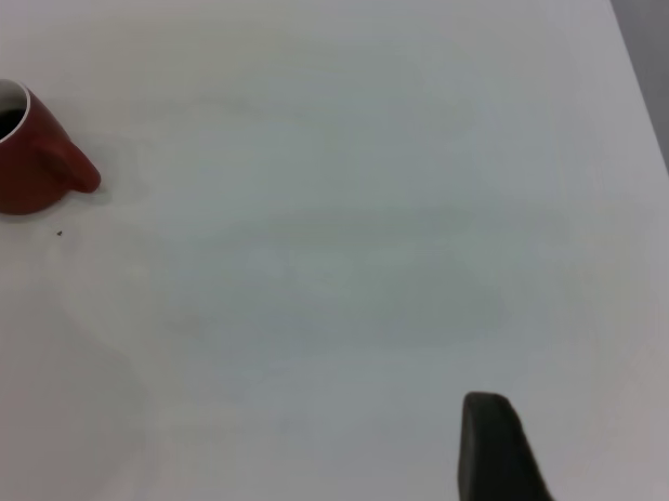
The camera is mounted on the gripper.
est. distance the spot at (397, 404) to the spot at (407, 61) (cm): 26.4
the spot at (183, 110) distance from viewpoint (cm): 48.4
nearer of the spot at (397, 404) and the spot at (285, 185): spot at (397, 404)
the spot at (64, 400) depth (cm): 38.3
